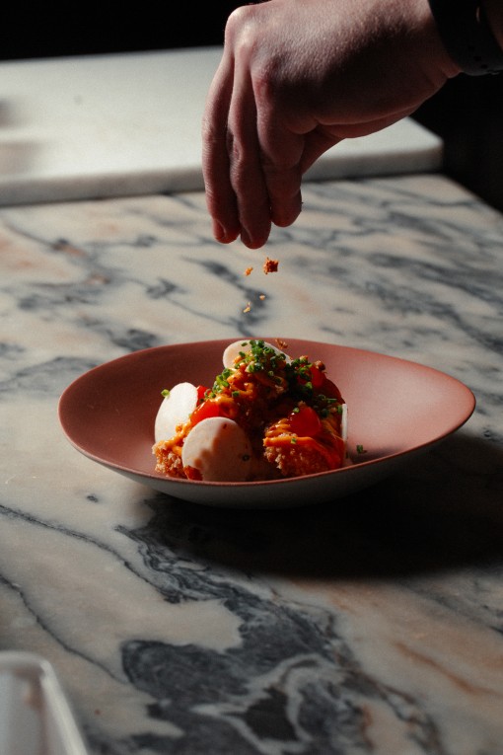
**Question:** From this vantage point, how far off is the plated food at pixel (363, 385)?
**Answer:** roughly 92.3 centimetres

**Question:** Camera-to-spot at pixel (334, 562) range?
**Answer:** roughly 79.9 centimetres

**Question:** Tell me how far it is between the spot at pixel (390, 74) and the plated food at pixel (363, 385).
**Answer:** roughly 18.8 centimetres

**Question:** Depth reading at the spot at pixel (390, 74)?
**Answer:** roughly 80.9 centimetres

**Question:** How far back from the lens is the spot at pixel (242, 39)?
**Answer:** roughly 84.9 centimetres

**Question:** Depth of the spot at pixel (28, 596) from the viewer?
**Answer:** roughly 78.1 centimetres

